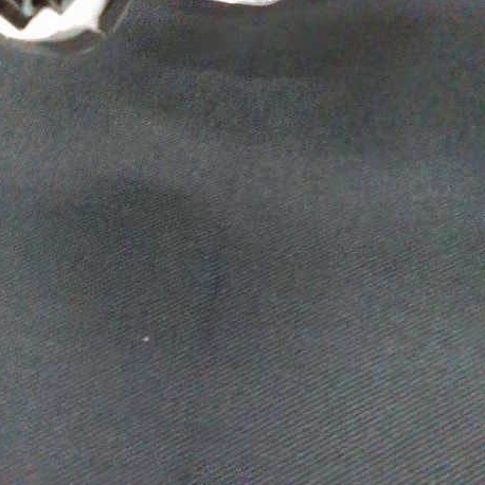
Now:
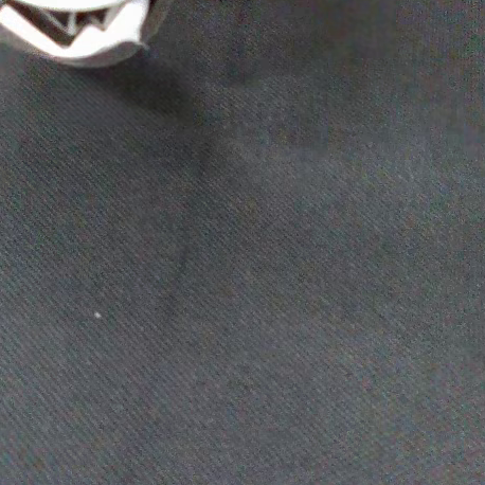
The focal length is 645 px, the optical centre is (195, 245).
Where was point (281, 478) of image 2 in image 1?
[314, 470]
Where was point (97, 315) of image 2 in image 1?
[146, 339]
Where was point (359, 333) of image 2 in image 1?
[375, 341]
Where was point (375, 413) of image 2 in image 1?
[393, 410]
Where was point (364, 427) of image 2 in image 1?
[385, 423]
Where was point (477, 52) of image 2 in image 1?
[467, 82]
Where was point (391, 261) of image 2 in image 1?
[400, 275]
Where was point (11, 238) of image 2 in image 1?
[68, 278]
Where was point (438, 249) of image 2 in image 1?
[442, 262]
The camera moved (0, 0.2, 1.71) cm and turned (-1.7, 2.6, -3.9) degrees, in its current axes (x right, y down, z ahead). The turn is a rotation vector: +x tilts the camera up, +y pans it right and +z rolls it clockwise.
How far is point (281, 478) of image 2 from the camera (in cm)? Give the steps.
Match in image 1: (314, 470)
Lens distortion: small
With the camera's turn undone = (314, 470) rotated by (1.7, -2.6, 3.9) degrees = (268, 454)
Parallax in y = 454 - 478 = -24 px
Pixels from centre = 454 - 245 = 209 px
Depth = (focal length * move down - pixels from centre * move ahead) / parallax = (645 * 0.2 - 209 * 1.71) / (-24) = (129 - 357.39) / (-24) = -228.39 / (-24) = 9.5 cm
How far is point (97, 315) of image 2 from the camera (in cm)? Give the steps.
Match in image 1: (146, 339)
Lens distortion: small
With the camera's turn undone = (146, 339) rotated by (1.7, -2.6, 3.9) degrees = (111, 315)
Parallax in x = 111 - 97 = 14 px
Pixels from centre = 111 - 195 = -84 px
Depth = (focal length * move right - pixels from centre * move ahead) / parallax = (645 * 0 - (-84) * 1.71) / 14 = (0 - (-143.64)) / 14 = 143.64 / 14 = 10.3 cm
